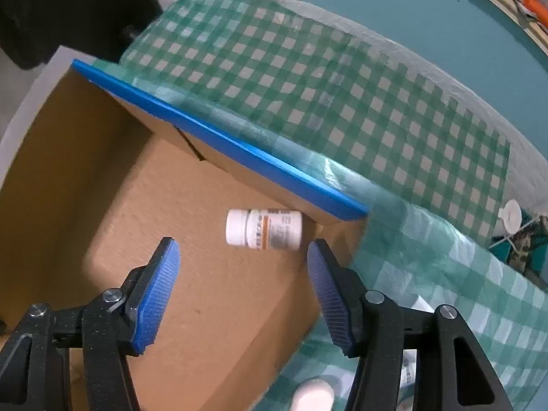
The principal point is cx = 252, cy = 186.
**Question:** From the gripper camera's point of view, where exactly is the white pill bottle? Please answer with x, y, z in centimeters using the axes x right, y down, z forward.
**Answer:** (1.6, 3.9, 19.4)

